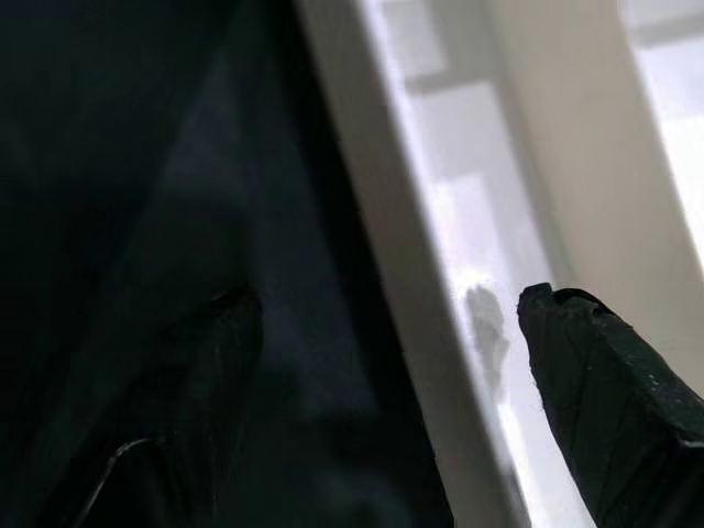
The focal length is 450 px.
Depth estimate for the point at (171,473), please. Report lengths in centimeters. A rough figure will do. The depth is 6 cm.
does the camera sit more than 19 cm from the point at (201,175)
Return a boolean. False
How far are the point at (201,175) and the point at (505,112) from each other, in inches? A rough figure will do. Just about 4 in.
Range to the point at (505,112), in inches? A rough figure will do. Its depth is about 6 in.
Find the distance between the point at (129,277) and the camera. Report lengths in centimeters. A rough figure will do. About 12 cm from the camera.
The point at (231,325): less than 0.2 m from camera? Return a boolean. True
